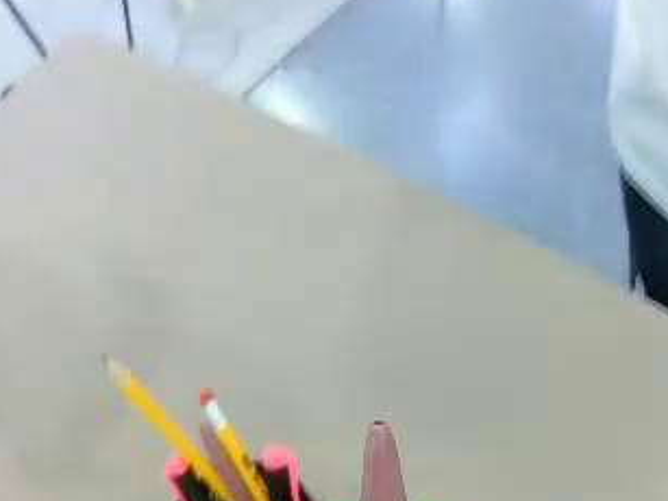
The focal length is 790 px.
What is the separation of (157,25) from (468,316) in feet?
8.124

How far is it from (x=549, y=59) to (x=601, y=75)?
152 mm

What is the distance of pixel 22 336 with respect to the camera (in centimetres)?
61.1

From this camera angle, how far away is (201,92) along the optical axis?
2.360 ft

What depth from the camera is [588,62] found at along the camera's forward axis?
6.269ft

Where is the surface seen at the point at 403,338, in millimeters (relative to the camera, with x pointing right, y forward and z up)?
(43, 486, -54)

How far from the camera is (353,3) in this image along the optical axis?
238.6 centimetres

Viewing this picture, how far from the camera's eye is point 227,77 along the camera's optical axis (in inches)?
92.91

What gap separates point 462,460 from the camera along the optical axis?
0.424 metres

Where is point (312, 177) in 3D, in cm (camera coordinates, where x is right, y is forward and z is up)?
(-1.7, 59.7, 5.5)

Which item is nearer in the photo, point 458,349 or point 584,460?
point 584,460

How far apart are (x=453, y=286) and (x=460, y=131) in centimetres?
147.7

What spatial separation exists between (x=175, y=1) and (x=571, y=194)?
1727mm

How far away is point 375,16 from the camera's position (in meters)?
2.312

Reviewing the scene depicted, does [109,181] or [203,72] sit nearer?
[109,181]

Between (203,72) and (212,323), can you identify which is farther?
(203,72)

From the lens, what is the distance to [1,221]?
719 mm
